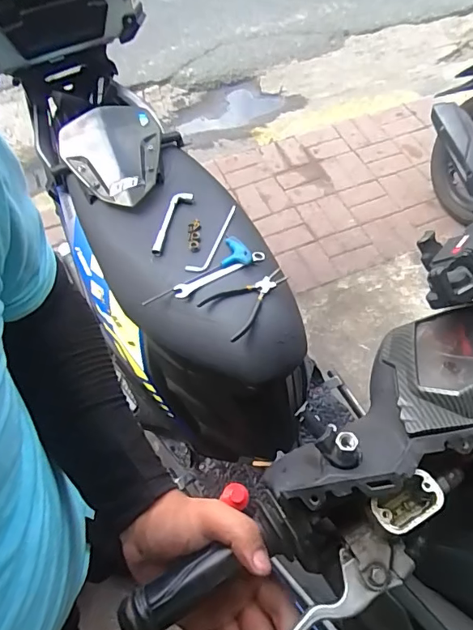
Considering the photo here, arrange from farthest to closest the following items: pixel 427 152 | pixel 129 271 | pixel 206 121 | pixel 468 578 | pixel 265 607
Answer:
pixel 206 121 → pixel 427 152 → pixel 129 271 → pixel 468 578 → pixel 265 607

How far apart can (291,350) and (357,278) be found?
3.627 ft

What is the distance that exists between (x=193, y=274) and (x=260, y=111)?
198.5 centimetres

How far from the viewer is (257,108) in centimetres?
251.8

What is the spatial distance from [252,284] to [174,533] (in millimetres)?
504

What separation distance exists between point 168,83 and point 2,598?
263.9 cm

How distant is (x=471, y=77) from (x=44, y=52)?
1575 mm

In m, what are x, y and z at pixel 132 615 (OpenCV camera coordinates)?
(-0.071, 0.205, 0.323)

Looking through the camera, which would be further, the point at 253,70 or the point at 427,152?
the point at 253,70

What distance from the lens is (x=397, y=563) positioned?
344 mm

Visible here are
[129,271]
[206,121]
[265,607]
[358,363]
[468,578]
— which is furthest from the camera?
[206,121]

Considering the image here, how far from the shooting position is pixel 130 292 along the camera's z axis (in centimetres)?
88.0

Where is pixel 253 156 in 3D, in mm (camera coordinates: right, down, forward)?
(78, -741, 2186)

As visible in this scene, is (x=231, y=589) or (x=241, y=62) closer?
(x=231, y=589)

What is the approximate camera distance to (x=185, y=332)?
825mm

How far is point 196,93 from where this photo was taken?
248.4 cm

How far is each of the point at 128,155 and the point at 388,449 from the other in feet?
2.90

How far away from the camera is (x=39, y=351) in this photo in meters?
0.40

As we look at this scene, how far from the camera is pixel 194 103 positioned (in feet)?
8.13

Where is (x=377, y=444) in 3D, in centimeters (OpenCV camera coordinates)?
(10.5, 9.6, 35.0)

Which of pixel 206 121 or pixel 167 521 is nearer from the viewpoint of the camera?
pixel 167 521

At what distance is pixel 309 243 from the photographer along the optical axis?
6.278 ft

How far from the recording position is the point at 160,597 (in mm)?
327
